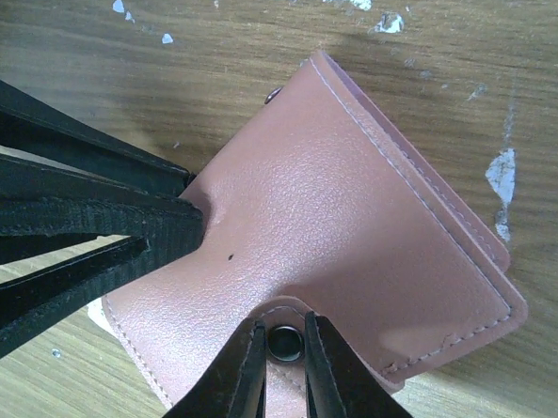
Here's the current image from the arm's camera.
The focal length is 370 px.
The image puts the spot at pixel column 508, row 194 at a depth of 9.0 centimeters.
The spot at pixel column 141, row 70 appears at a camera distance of 12.6 centimeters.
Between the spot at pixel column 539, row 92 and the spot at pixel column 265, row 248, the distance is 7.7 centimeters.
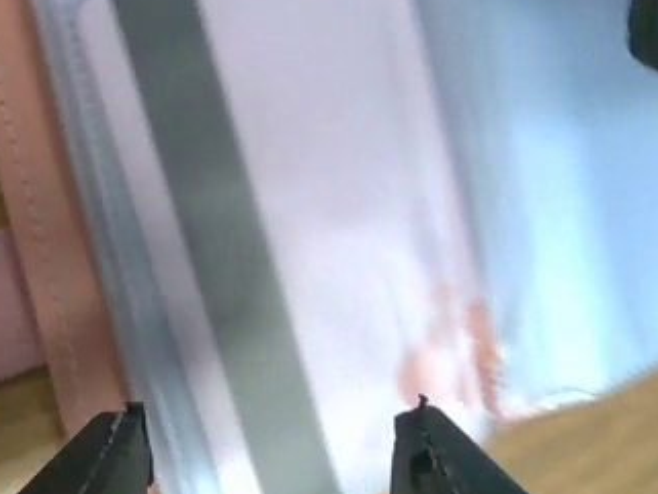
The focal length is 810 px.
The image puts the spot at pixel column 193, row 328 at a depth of 12.1 centimeters.
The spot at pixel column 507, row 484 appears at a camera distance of 7.5 centimeters.
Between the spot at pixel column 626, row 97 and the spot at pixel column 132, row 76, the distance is 9.7 centimeters.
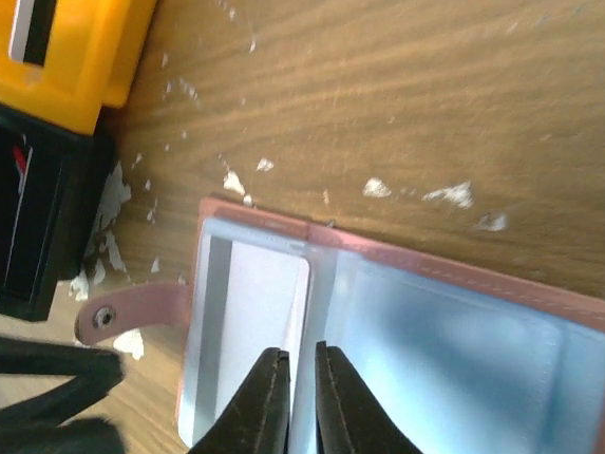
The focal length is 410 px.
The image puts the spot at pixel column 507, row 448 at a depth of 10.0 centimeters.
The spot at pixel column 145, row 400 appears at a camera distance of 21.3 centimeters.
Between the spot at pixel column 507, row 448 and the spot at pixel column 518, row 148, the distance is 7.3 centimeters.
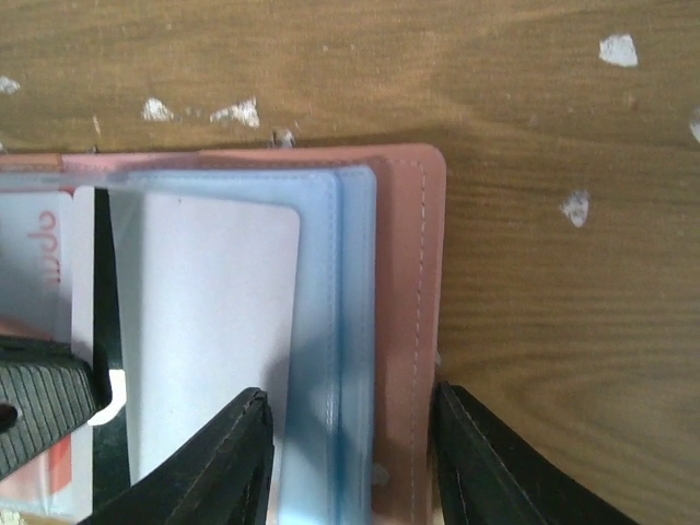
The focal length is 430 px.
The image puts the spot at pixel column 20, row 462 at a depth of 9.5 centimeters.
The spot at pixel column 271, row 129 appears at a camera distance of 10.1 centimeters.
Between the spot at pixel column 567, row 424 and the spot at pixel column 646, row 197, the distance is 5.0 centimeters.
